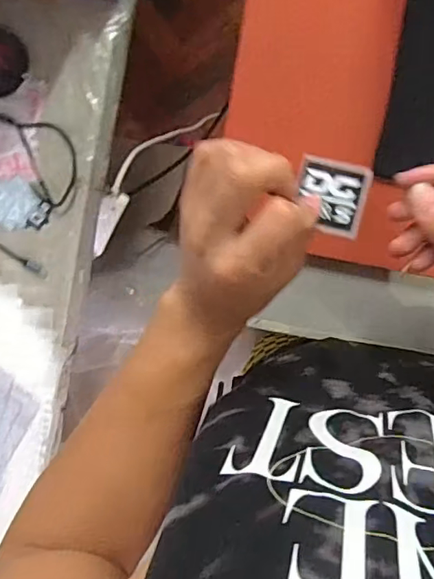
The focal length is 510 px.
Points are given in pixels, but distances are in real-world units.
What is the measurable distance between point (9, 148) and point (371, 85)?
428 mm

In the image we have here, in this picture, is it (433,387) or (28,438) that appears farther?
(28,438)

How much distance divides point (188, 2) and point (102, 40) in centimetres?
93.2

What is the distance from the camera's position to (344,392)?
1.147 feet

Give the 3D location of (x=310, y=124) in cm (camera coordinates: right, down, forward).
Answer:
(8.6, -14.7, 45.0)

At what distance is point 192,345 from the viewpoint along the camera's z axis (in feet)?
1.107

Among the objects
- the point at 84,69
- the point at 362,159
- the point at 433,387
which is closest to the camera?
the point at 433,387

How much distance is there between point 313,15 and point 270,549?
419 millimetres

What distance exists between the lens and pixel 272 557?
0.200 m

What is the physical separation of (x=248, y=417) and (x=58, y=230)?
0.417 metres

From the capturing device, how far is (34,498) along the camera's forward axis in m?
0.359

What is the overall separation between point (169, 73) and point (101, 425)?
134.2 centimetres

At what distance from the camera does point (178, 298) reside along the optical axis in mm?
347

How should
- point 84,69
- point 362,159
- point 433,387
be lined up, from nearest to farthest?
1. point 433,387
2. point 362,159
3. point 84,69

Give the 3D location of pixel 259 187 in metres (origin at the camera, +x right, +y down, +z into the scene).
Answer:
(0.024, -0.053, 0.264)

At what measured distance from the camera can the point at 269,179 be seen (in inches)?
10.46

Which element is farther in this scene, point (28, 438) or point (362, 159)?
point (28, 438)

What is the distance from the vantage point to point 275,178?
0.268 meters

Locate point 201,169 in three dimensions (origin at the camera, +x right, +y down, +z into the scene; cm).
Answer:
(-0.6, -6.8, 29.7)

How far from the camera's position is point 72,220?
0.642 metres

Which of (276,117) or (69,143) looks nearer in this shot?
(276,117)

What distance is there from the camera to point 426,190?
26.6 centimetres

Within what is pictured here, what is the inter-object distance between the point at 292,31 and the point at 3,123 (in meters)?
0.365
